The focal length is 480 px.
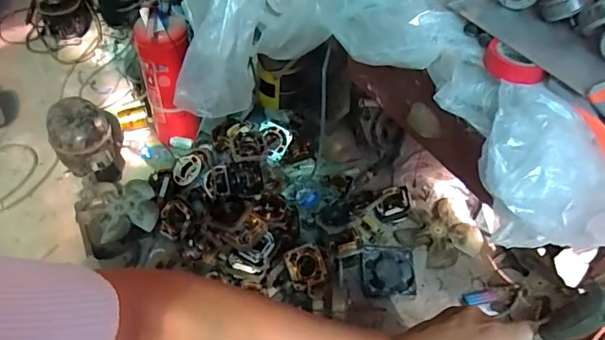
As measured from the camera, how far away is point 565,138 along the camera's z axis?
15.97 inches

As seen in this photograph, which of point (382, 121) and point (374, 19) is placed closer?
point (374, 19)

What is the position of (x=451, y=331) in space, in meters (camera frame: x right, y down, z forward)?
(0.112, 0.123, 0.390)

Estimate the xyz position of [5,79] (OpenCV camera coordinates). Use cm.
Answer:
(-94.7, -28.8, 141.7)

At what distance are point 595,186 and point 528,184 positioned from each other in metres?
0.048

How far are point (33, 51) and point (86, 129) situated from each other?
64.9 cm

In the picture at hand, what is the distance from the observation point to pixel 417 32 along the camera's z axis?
0.496 metres

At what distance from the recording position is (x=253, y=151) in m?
1.130

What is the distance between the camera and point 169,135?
1.269 m

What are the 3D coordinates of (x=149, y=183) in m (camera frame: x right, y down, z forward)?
(-0.387, 0.033, 1.177)

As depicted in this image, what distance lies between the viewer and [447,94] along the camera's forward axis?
465 millimetres

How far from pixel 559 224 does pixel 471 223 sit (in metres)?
0.787

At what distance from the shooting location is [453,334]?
389 mm

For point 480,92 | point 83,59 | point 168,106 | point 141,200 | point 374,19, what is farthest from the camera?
point 83,59

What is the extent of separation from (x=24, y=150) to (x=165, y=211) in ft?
1.639

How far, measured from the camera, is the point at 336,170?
1.324 metres

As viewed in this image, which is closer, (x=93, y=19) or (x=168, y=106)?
(x=168, y=106)

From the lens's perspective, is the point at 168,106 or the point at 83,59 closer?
the point at 168,106

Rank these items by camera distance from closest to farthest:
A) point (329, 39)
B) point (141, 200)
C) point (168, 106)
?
1. point (329, 39)
2. point (141, 200)
3. point (168, 106)

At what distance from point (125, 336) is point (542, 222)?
0.332m

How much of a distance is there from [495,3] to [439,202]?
746 mm

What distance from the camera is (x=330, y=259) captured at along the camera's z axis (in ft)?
3.528

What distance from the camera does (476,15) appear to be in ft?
1.624
